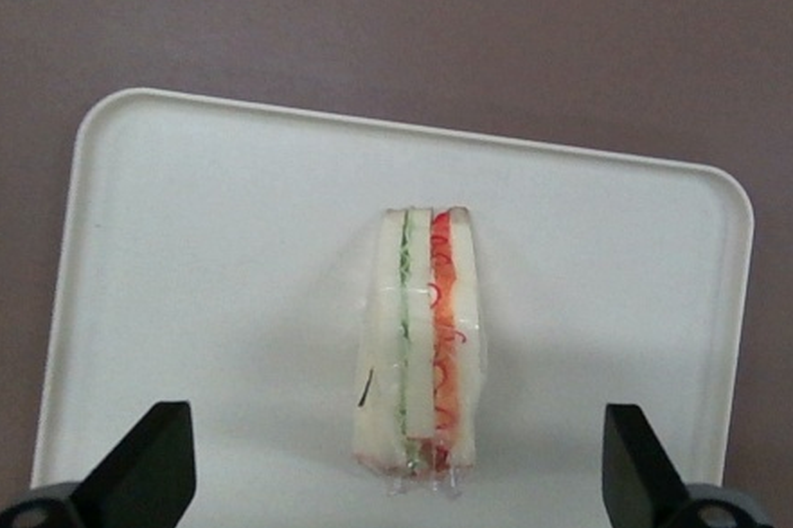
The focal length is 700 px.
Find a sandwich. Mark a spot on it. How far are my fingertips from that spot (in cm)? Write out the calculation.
Where the fingertips would meet: at (404, 413), depth ≈ 16.3 cm
Sandwich: at (421, 347), depth ≈ 33.7 cm
Ahead = object depth − fingertip depth = 33.7 − 16.3 = 17.4 cm
Right of the fingertips ≈ -0.5 cm
Down from the fingertips ≈ 2.3 cm
Distance = √(ahead² + right² + down²) = √(17.4² + (-0.5)² + 2.3²) = 17.6 cm
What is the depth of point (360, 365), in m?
0.366
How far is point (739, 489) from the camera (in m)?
0.415
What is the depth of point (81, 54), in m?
0.376
